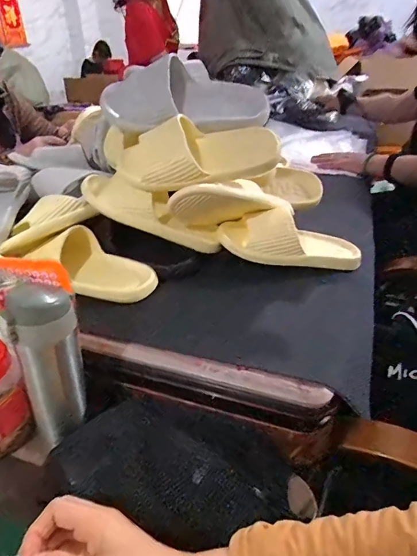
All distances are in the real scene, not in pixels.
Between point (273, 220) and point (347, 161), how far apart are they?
1.877 feet

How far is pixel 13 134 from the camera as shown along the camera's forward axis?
1.207m

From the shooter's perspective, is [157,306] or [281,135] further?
[281,135]

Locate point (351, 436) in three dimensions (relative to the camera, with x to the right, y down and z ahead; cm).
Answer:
(19.8, 21.9, 53.4)

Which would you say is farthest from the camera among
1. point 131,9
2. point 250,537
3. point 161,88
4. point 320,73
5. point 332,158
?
point 320,73

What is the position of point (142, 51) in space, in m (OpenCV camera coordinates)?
(-0.274, -0.934, 1.594)

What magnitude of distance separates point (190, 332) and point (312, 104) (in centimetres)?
118.4

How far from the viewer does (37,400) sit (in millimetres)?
443

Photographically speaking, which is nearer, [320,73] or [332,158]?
[332,158]

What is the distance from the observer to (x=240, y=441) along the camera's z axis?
0.500 metres

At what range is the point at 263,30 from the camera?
5.104 ft

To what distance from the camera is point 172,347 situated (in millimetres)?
653

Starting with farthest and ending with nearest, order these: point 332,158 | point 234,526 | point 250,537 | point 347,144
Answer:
point 347,144 > point 332,158 > point 234,526 > point 250,537

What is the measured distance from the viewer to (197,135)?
1.953 feet

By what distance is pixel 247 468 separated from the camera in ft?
1.589

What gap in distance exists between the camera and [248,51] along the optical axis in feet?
5.309

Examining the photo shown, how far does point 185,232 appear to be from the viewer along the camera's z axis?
2.017ft

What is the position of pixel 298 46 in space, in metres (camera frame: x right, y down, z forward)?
(0.356, -0.917, 1.527)

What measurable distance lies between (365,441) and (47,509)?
406 millimetres

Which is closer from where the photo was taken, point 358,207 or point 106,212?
point 106,212

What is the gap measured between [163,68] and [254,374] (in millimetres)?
470

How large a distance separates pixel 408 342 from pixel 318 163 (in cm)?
56.5

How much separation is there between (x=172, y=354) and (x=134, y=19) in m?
1.549
